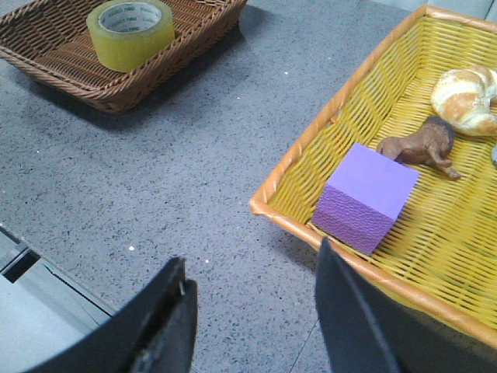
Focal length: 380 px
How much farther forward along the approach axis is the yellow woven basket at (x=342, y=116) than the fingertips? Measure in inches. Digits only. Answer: 11.9
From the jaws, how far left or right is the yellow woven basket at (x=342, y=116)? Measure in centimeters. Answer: right 9.6
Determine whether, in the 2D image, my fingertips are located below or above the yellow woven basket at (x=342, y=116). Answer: below
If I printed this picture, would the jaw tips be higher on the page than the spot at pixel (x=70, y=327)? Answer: yes
